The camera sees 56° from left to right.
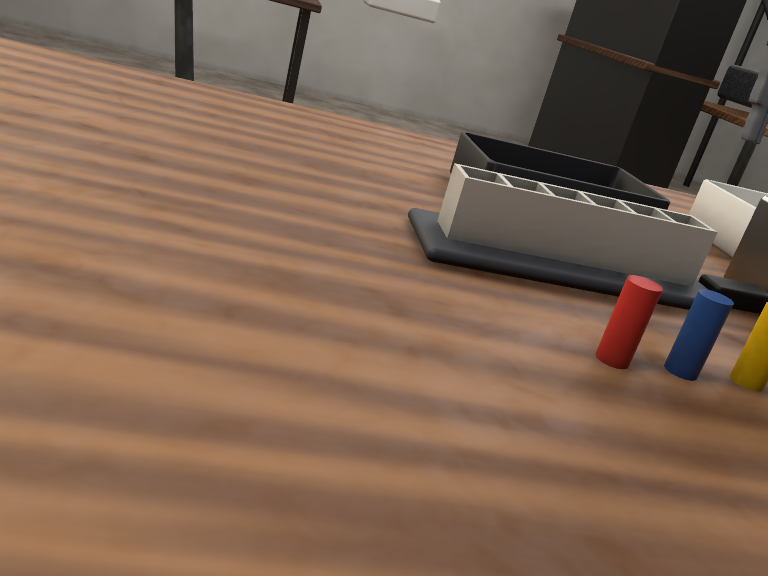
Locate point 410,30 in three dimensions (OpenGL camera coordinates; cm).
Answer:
(21.8, 212.0, -593.3)

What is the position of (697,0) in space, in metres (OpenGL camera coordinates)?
(1.759, 1.613, -4.043)

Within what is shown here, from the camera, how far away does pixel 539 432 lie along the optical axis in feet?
1.174

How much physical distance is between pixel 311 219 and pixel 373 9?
570.9 cm

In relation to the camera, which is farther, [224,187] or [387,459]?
[224,187]

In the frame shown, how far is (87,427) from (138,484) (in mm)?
38

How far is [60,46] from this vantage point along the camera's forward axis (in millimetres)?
5184

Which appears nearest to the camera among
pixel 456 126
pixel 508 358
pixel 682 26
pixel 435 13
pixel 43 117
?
pixel 508 358

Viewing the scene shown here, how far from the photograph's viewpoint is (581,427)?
373 mm

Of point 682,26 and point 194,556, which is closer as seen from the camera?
point 194,556

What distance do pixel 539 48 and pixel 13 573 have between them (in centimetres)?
644.2

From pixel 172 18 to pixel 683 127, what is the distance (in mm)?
3891

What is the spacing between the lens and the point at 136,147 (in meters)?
0.616

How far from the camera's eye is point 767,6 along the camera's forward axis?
436.5cm

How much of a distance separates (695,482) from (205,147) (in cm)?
50.2

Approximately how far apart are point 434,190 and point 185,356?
43.9 centimetres

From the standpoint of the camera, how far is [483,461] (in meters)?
0.323

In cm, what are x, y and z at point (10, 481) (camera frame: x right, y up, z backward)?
(-12.7, -6.6, -24.4)

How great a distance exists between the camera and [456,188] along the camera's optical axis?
561 millimetres

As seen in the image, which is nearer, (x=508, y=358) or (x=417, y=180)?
(x=508, y=358)

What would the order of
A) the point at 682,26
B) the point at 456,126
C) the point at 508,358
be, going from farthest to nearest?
the point at 456,126
the point at 682,26
the point at 508,358

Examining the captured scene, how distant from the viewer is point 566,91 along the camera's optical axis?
5293 mm

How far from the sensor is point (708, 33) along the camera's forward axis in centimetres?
413.0
